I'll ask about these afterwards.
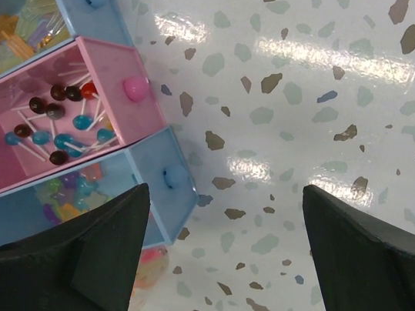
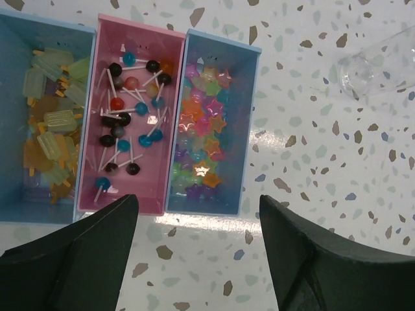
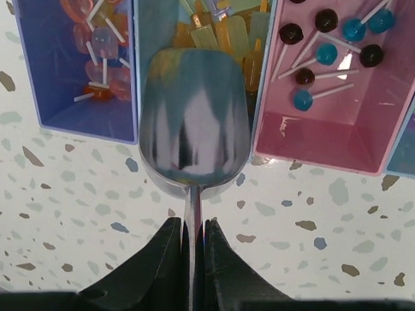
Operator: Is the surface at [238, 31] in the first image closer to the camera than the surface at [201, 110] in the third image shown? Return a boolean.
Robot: False
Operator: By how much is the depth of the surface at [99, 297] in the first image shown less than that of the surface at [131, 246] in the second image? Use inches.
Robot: 7.9 inches.
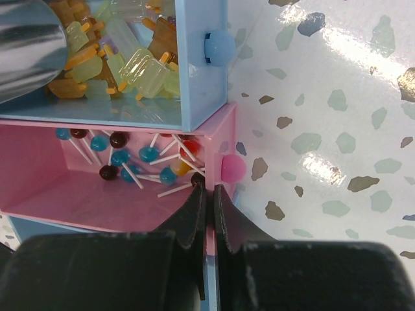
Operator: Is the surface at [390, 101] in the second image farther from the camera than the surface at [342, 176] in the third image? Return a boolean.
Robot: True
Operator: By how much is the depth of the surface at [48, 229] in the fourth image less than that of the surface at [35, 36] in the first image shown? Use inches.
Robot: 2.6 inches.
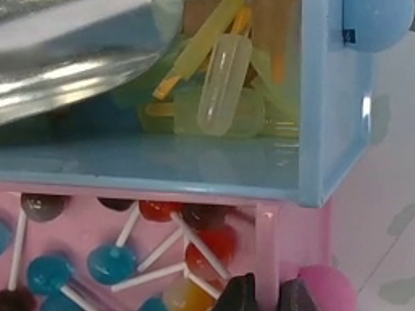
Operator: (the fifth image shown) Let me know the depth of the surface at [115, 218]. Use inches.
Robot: 8.3 inches.
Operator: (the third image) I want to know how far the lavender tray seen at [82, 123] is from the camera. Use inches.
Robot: 9.5 inches.
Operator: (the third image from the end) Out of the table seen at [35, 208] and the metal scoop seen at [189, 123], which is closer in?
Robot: The metal scoop.
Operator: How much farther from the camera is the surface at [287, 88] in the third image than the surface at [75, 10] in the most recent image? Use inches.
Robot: 2.9 inches.
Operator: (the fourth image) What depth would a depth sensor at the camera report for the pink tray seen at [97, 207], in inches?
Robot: 7.4 inches.
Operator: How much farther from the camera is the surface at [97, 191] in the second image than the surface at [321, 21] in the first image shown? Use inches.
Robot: 1.6 inches.
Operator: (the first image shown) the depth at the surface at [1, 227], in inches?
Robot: 10.6 inches.
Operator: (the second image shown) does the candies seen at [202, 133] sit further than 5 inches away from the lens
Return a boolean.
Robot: True
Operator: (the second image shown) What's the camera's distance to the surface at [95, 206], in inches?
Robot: 8.8 inches.
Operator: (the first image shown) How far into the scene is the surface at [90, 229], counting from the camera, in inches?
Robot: 3.6 inches.
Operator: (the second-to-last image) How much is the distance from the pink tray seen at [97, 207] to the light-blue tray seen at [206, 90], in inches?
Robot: 4.7 inches.
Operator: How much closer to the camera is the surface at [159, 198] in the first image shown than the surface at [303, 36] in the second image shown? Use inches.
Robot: 4.8 inches.
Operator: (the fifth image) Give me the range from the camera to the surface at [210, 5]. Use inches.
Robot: 6.7 inches.
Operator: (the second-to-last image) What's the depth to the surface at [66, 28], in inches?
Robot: 7.1 inches.
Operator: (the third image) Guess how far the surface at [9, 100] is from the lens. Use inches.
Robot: 12.4 inches.
